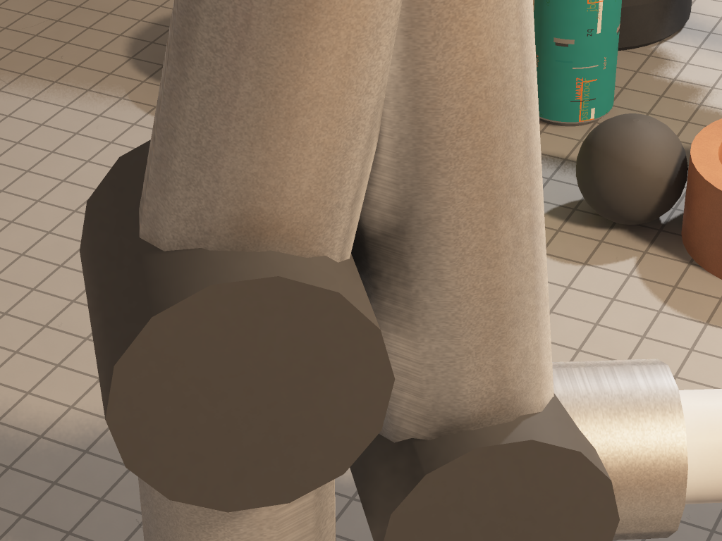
Not the pixel distance, the real one: how far is pixel 180,517 from pixel 39,358?
[1] 586 millimeters
[2] 302 millimeters
-> [2]
Would you say pixel 39,358 or pixel 519,63 is farther from the camera?
[1] pixel 39,358
[2] pixel 519,63
-> [1]
Tell me the distance from the camera to pixel 242,339.
[1] 491 millimeters
[2] 243 millimeters
[3] 990 millimeters
-> [1]
